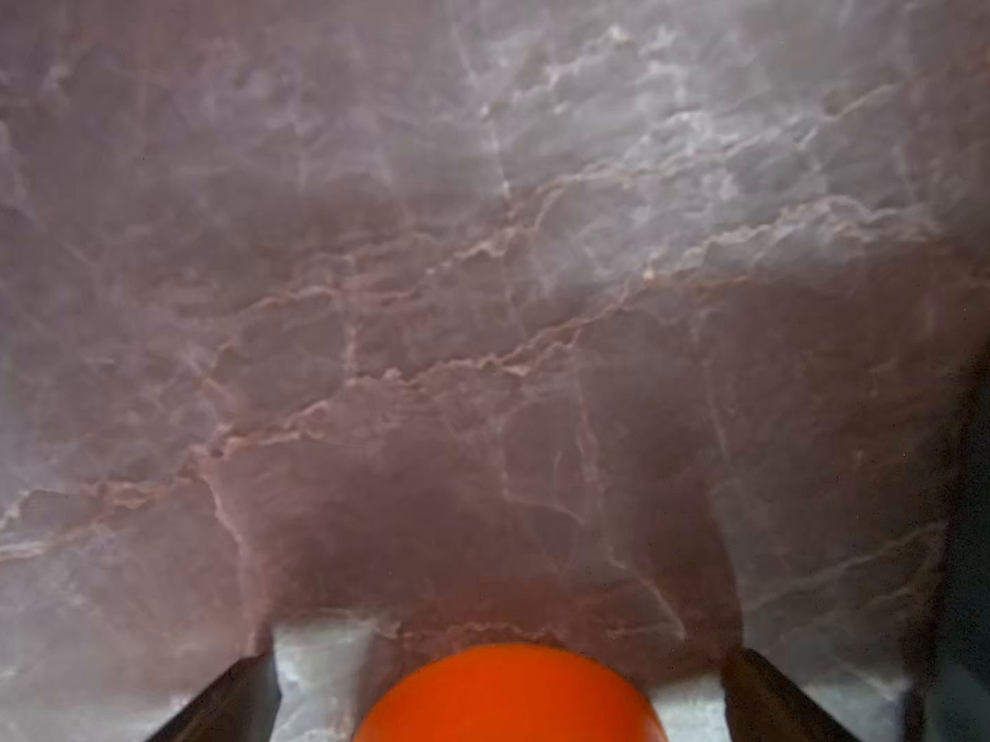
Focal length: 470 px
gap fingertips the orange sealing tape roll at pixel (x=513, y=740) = 2 cm.
